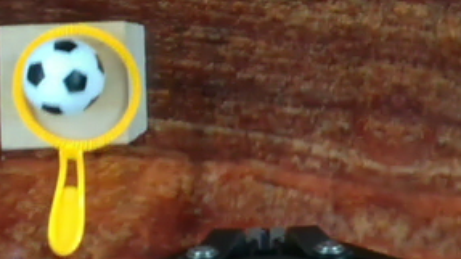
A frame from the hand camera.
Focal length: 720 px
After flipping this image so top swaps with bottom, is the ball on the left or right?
left

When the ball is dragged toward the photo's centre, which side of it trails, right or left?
left

